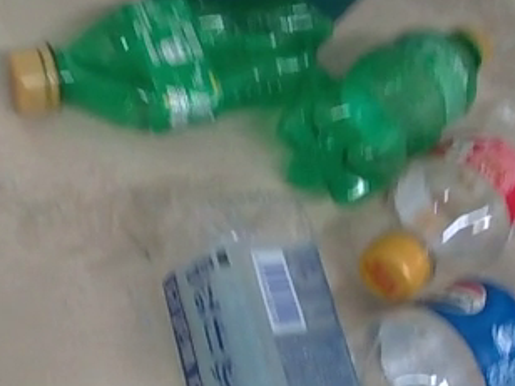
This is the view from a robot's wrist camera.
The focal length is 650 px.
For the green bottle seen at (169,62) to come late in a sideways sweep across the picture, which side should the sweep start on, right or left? Right.
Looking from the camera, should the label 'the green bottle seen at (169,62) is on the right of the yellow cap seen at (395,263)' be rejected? Yes.
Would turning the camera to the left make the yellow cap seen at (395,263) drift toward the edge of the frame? Yes.
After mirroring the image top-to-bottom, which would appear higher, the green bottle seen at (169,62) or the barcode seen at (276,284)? The barcode.
